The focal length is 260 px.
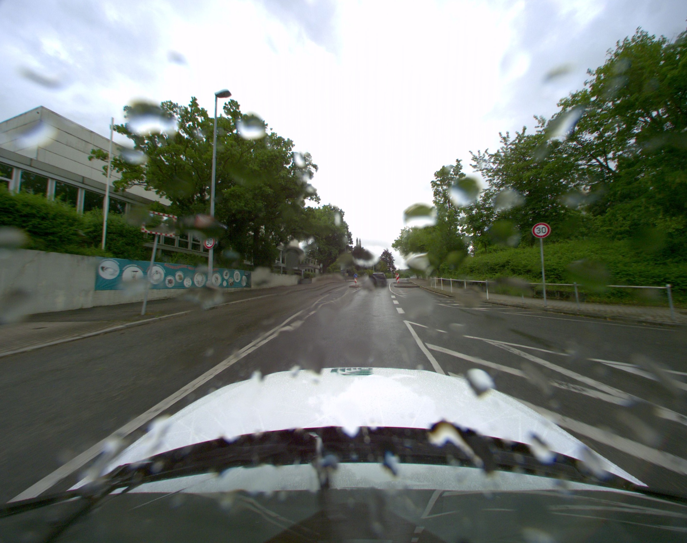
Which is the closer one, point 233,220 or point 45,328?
point 45,328

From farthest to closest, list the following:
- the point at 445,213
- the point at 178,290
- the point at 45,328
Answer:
the point at 445,213 → the point at 178,290 → the point at 45,328

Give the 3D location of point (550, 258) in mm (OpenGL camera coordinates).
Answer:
(10445, 574, -13259)

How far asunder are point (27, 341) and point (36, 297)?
18.8 feet

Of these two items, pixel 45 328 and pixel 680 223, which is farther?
pixel 680 223

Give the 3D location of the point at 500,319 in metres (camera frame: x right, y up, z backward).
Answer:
(4.82, -1.56, -8.16)

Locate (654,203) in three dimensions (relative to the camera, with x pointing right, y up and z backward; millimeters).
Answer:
(10571, 2266, -8876)

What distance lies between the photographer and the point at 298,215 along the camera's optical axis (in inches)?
761

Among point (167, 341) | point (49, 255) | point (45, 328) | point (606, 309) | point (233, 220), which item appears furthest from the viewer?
point (233, 220)

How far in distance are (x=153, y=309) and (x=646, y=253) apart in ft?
67.3

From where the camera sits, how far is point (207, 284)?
17.5 metres

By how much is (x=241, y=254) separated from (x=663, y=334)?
80.1ft

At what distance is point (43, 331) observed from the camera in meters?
6.47

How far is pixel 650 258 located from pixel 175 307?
2008cm

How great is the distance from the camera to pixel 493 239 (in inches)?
812

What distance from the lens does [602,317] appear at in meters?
8.04

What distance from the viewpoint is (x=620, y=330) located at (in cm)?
647

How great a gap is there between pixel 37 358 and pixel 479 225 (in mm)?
22241

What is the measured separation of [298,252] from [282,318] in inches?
1661

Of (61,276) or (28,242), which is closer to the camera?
(28,242)

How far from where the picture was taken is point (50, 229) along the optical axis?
970cm

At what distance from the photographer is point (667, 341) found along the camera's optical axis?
536cm

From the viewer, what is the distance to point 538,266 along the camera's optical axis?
1332 cm
